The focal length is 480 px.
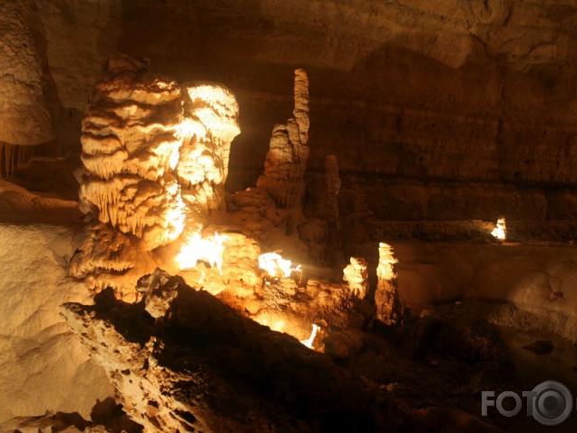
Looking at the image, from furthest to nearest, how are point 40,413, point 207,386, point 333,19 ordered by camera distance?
1. point 333,19
2. point 40,413
3. point 207,386

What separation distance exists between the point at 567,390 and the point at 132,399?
622cm

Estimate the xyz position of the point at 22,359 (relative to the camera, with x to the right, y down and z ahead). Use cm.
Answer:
(-327, 176, 596)

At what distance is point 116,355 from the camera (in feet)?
15.5

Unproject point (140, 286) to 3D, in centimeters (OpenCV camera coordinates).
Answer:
(-166, 78, 539)

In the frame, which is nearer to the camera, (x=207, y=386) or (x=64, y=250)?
(x=207, y=386)

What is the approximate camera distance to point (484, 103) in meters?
16.4

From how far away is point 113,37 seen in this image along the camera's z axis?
42.4ft

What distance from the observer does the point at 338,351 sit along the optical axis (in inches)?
273

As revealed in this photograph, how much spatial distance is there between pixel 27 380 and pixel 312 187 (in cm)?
699

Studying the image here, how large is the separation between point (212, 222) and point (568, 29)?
14.7 m

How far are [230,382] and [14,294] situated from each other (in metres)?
3.72

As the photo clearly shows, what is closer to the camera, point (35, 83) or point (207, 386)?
point (207, 386)

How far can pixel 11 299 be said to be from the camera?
625 centimetres

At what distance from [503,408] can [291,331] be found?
3261mm

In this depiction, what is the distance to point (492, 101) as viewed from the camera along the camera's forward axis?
16.5 m

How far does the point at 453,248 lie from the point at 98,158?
8977mm

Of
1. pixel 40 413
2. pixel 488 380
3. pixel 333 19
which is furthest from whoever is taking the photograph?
pixel 333 19

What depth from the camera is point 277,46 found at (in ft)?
47.0

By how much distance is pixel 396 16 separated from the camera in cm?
1479

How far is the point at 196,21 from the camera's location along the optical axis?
1371cm

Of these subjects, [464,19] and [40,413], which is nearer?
[40,413]

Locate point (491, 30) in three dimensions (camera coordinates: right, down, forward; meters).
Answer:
(6.73, -6.18, 15.71)
